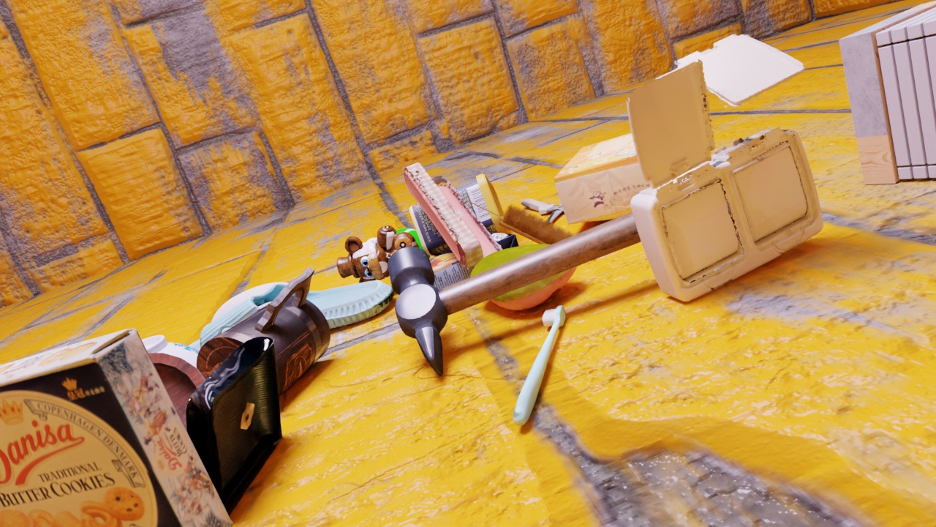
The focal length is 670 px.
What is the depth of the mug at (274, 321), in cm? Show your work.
Edges: (197, 357), (313, 273)
Real size across the view ≈ 13.5 cm
Size in pixels = √((313 - 197)² + (357 - 273)²) = 143 px
Distance from the camera = focal length · real size / size in pixels = 670 · 13.5 / 143 = 63.3 cm
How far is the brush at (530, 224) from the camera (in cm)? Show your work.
Edges: (504, 214), (561, 240)
Real size across the view ≈ 7.4 cm
Size in pixels = √((561 - 504)² + (240 - 214)²) = 63 px
Distance from the camera = focal length · real size / size in pixels = 670 · 7.4 / 63 = 78.7 cm
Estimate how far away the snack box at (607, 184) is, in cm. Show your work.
Edges: (559, 199), (642, 172)
Real size across the view ≈ 11.3 cm
Size in pixels = √((642 - 559)² + (199 - 172)²) = 87 px
Distance from the camera = focal length · real size / size in pixels = 670 · 11.3 / 87 = 87.0 cm
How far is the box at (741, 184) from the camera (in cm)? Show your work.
Edges: (725, 38), (725, 282)
Real size across the view ≈ 18.6 cm
Size in pixels = 282 - 38 = 244 px
Distance from the camera = focal length · real size / size in pixels = 670 · 18.6 / 244 = 51.1 cm
